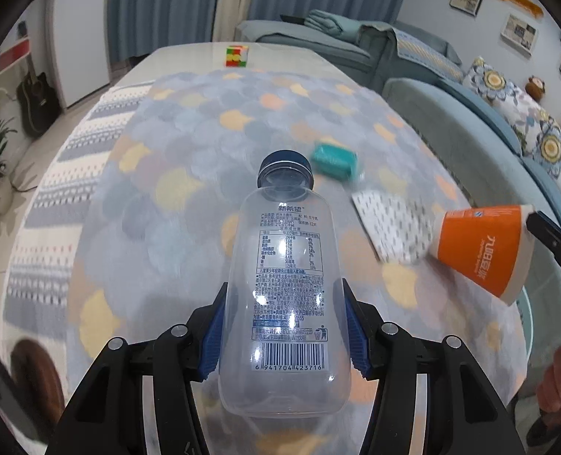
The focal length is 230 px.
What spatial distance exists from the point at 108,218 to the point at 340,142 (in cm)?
31.3

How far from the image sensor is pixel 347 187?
25.3cm

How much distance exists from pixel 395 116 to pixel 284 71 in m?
0.285

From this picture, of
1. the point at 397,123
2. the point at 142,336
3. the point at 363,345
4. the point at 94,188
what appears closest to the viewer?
the point at 363,345

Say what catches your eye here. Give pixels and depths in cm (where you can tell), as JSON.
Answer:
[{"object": "teal packet", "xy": [333, 161], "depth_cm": 24.1}, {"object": "cup", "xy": [485, 247]}, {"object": "clear plastic bottle", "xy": [282, 280]}, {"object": "polka-dotted paper", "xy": [392, 225], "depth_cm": 23.1}, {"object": "patterned tablecloth", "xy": [175, 140], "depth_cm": 25.3}]

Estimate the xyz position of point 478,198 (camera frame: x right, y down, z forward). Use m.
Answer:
(0.777, -0.120, 0.635)

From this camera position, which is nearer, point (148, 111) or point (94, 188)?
point (94, 188)

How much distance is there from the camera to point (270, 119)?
31.2 cm

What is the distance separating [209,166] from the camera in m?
0.236

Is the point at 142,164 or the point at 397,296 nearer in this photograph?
the point at 397,296

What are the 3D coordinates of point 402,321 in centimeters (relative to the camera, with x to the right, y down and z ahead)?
(10.6, 8.3, 16.7)

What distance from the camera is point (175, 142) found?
0.251 meters

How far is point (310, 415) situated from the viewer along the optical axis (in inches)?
2.77

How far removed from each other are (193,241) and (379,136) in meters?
0.346

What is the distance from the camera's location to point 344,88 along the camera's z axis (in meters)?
0.468

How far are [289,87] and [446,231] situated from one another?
0.389 metres

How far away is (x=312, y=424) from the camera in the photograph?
4.41 inches

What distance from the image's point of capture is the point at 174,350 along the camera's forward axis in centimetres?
6.3
